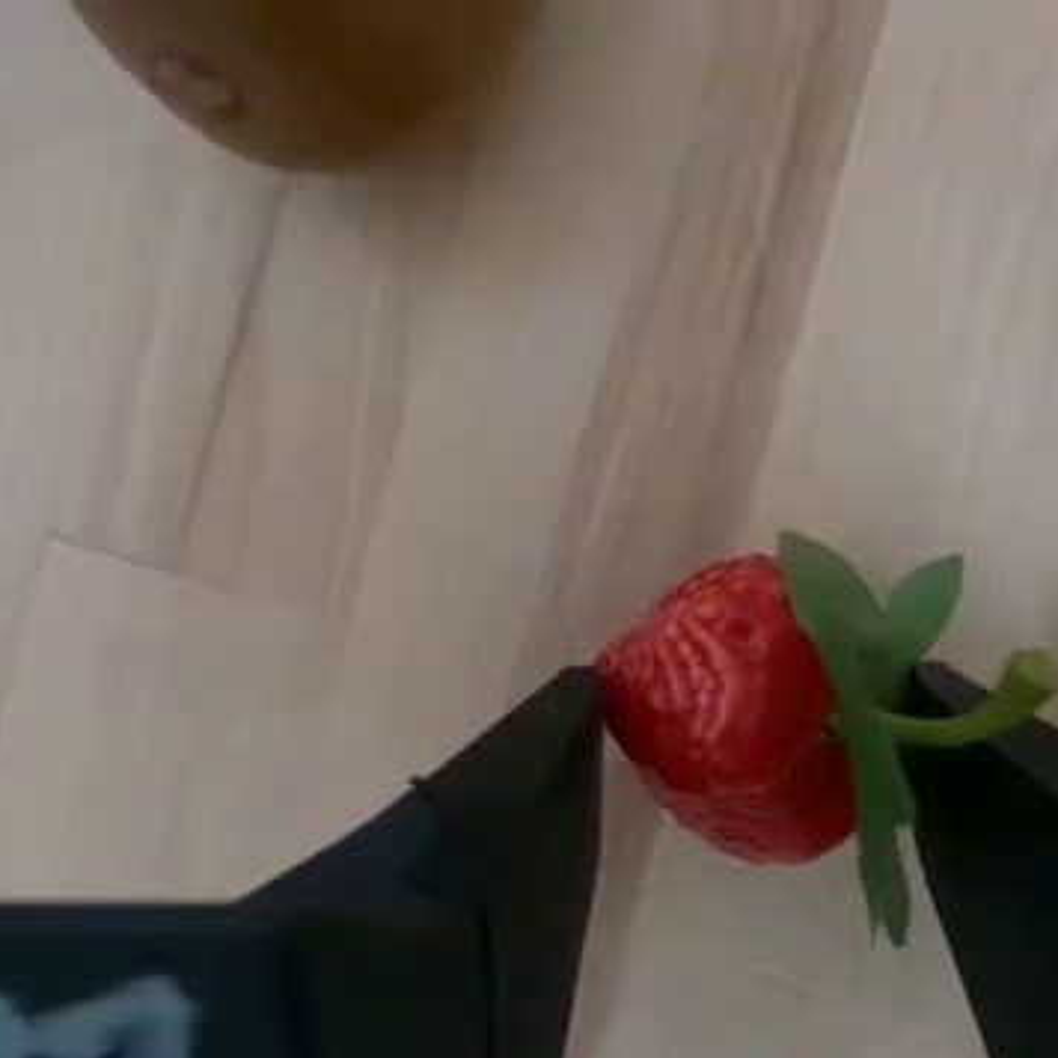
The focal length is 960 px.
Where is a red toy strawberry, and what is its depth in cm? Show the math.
Location: (756, 679)
Edge pixels: (721, 849), (872, 596)
Apparent size = sqrt((872 - 721)**2 + (849 - 596)**2) = 295 px
Actual size ~ 3.2 cm
Distance from the camera = focal length * actual size / apparent size = 960 * 3.2 / 295 = 10.4 cm
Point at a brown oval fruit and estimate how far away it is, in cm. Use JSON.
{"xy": [307, 78], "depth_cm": 9.4}
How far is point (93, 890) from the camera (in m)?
0.130
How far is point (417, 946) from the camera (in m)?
0.049
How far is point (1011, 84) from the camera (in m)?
0.115
